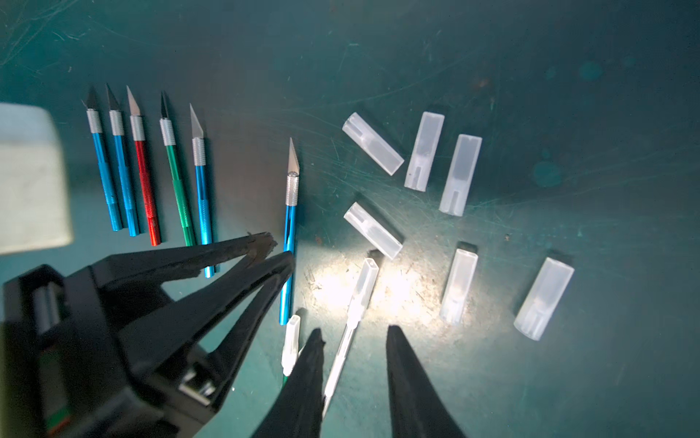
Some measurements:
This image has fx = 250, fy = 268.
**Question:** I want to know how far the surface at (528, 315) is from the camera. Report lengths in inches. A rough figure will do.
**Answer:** around 5 inches

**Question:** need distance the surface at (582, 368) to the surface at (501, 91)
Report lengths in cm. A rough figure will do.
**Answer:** around 15 centimetres

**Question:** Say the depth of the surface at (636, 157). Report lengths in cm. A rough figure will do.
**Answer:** around 11 centimetres

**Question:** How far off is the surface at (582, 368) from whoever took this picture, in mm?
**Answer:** around 136 millimetres

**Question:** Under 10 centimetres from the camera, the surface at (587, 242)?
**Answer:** no

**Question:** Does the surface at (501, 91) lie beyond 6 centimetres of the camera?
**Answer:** yes

